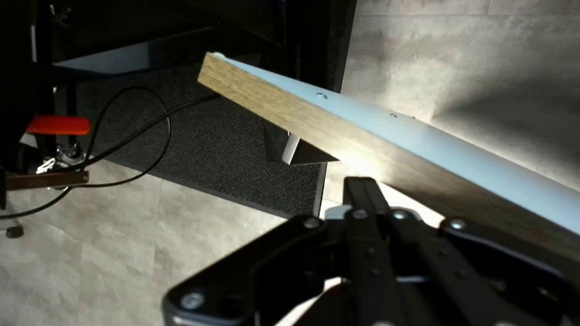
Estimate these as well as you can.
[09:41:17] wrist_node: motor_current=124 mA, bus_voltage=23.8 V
Query: Give the depth of the point at (532, 116) relative to the camera. [metres] Leave out the unit.
Result: 0.679
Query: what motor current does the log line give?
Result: 124 mA
Query: Give the range difference of the point at (124, 257) relative to the point at (331, 230). [metres] Leave out the unit.
Result: 1.244
Query: Now find how far the mat near (216, 149) is from the point at (532, 116). [metres] Leave out the unit.
Result: 0.814
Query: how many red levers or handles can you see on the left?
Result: there is one.
Query: Please tell me the depth of the mat near (216, 149) as seen from the camera. [metres] Leave out the unit.
Result: 1.088
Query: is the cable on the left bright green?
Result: no, it's black
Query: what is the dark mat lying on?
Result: floor
